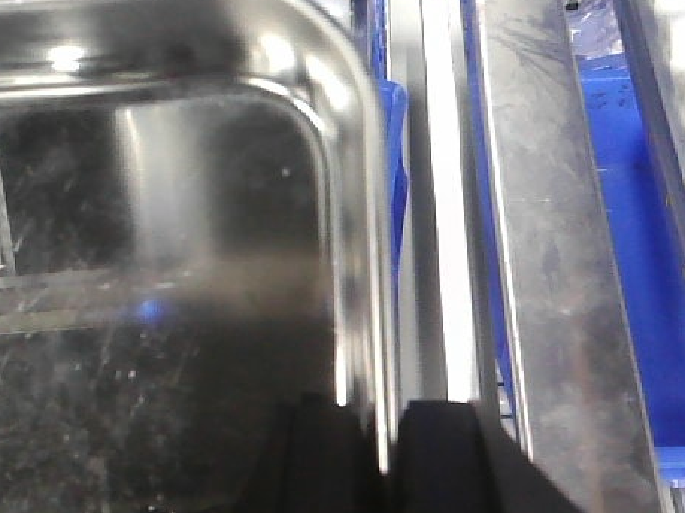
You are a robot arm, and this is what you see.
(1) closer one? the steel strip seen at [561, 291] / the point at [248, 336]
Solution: The point at [248, 336]
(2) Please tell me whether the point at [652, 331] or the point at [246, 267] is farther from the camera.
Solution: The point at [652, 331]
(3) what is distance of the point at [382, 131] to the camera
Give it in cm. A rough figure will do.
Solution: Roughly 17 centimetres
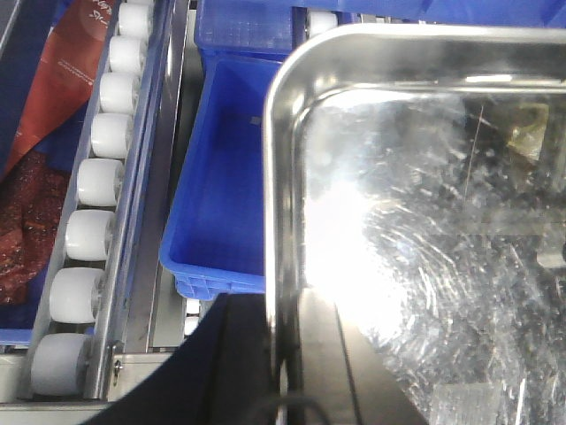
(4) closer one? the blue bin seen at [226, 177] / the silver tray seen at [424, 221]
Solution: The silver tray
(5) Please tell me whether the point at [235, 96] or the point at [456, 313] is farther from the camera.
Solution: The point at [235, 96]
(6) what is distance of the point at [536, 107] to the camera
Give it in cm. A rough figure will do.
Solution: Roughly 18 centimetres
